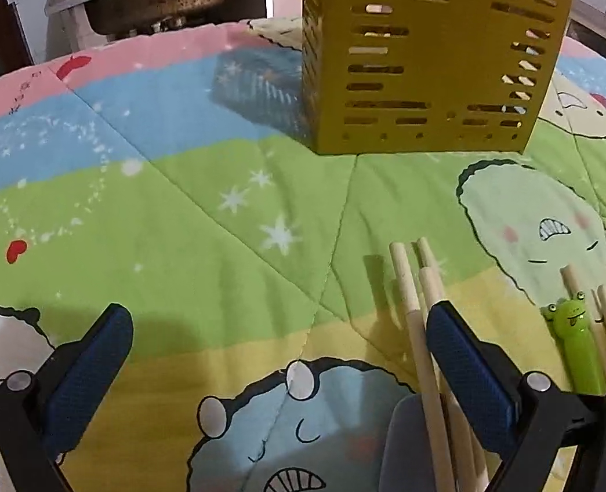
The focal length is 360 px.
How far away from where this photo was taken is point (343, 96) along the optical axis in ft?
0.561

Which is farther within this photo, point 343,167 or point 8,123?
point 8,123

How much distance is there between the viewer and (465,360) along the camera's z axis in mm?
87

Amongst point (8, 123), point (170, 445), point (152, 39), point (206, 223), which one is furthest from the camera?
point (152, 39)

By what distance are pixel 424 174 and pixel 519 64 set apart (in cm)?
9.3

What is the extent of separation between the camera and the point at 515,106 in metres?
0.182

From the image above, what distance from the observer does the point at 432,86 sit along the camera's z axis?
16.9 cm

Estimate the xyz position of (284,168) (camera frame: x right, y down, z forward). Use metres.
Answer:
(-0.010, -0.041, 0.186)

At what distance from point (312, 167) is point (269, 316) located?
88 millimetres

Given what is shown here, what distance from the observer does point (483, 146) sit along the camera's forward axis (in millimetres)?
205

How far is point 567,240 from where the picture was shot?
16.1 cm

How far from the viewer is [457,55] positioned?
15.5 cm

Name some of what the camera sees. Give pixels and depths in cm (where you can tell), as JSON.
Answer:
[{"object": "green frog-handled utensil", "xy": [574, 342]}, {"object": "blue spoon", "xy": [403, 475], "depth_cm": 10.1}, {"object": "yellow slotted utensil holder", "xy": [423, 51], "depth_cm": 15.3}]

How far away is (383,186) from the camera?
0.180 meters

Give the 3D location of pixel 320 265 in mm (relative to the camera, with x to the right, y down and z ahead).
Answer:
(7, 8, 153)

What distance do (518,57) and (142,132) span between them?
0.760 feet

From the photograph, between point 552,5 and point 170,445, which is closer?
point 170,445

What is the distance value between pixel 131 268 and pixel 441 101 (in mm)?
181
